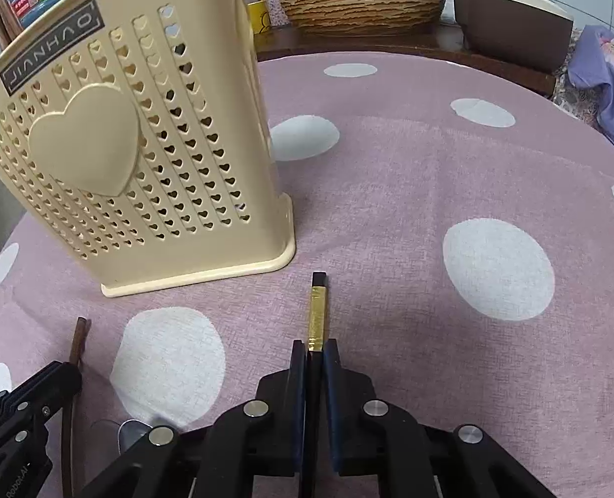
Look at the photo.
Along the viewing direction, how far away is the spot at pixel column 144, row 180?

Approximately 11.0 cm.

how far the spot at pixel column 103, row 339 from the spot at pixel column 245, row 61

Roughly 16.4 cm in a straight line.

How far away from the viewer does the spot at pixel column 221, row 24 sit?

Looks like 7.2 cm.

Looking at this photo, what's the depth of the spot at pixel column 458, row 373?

Looks like 11.1 cm.

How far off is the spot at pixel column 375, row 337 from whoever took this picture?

The depth is 12.8 cm.

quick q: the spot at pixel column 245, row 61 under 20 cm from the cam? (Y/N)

Y

